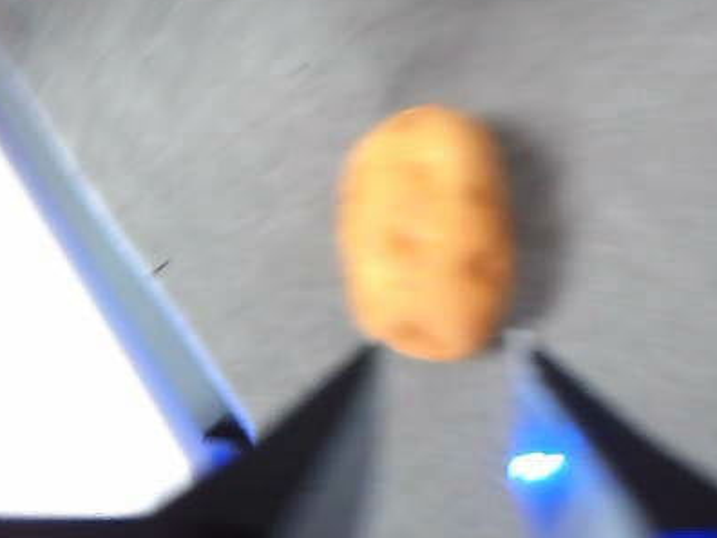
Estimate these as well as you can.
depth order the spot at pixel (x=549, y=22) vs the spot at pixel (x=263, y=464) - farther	the spot at pixel (x=549, y=22)
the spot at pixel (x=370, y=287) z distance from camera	11.5 inches
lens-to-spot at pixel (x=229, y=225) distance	14.6 inches
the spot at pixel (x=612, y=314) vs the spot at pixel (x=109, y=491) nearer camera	the spot at pixel (x=612, y=314)
